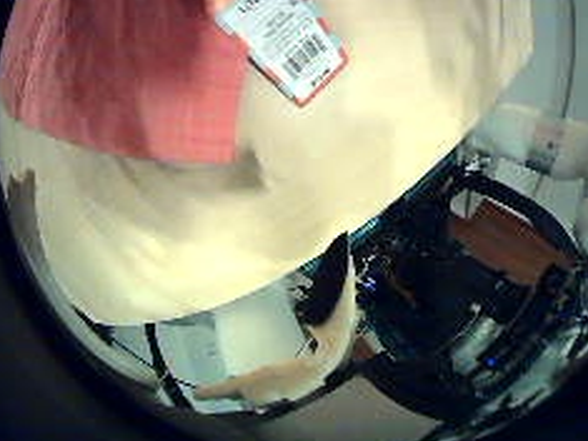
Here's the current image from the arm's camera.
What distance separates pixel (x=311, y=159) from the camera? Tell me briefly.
The distance from the camera to pixel (x=311, y=159) is 0.115 m.

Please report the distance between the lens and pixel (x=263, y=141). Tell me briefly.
Measured from the camera, pixel (x=263, y=141) is 0.099 m away.

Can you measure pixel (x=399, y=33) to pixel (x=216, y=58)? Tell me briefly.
As the crow flies, pixel (x=399, y=33) to pixel (x=216, y=58) is 0.113 m.

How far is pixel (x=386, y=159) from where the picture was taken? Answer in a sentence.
The estimated depth of pixel (x=386, y=159) from the camera is 0.136 m.

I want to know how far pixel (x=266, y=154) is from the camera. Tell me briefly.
Looking through the camera, pixel (x=266, y=154) is about 0.104 m away.

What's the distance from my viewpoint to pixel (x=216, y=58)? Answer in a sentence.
The distance from the camera to pixel (x=216, y=58) comes out to 0.053 m.

